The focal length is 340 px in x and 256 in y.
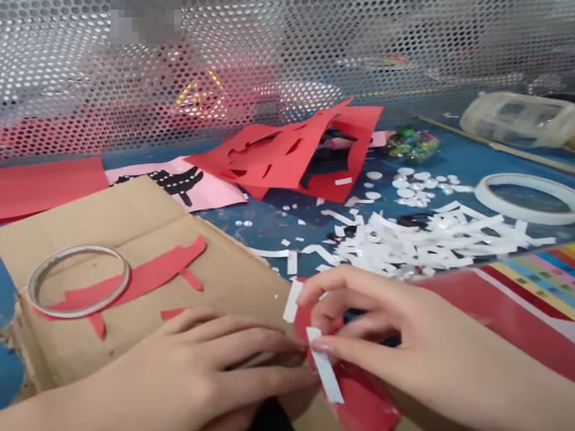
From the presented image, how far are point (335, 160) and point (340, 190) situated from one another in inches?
3.81

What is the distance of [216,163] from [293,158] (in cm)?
12.7

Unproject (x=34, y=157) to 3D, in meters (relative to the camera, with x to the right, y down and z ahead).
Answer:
(-0.374, -0.113, 0.426)

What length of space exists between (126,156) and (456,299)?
1.417 ft

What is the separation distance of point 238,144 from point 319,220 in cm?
20.2

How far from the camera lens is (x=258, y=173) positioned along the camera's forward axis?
0.40 meters

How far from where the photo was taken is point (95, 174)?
0.41 m

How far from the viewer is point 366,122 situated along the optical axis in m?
0.40

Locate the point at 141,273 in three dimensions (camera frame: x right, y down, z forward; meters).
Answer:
(-0.125, 0.067, 0.285)

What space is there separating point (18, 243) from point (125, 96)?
36.6 cm

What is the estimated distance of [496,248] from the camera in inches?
14.54

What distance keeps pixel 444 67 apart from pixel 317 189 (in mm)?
521

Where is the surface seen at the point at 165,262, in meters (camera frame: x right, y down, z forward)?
(-0.108, 0.055, 0.296)

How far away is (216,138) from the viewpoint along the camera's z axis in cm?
51.6

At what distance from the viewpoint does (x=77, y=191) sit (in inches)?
14.95

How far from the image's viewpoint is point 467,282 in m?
0.33

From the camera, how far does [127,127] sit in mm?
489

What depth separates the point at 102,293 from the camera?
0.26 m
